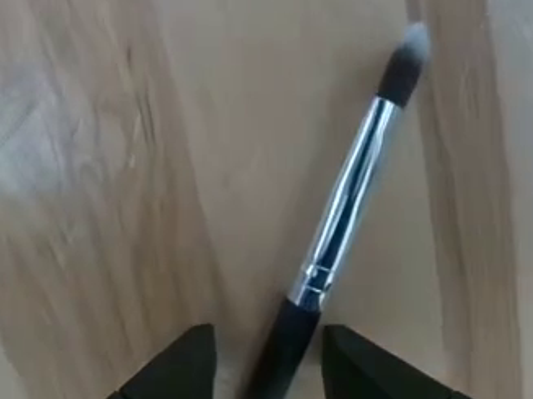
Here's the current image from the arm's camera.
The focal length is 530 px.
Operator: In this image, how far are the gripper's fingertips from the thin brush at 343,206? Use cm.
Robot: 3.3 cm.
